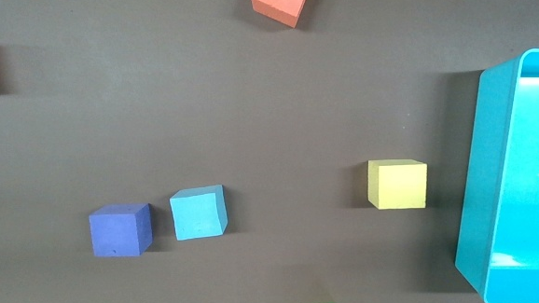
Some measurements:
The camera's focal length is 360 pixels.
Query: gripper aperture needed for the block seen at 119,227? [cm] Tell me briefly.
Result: roughly 8.0 cm
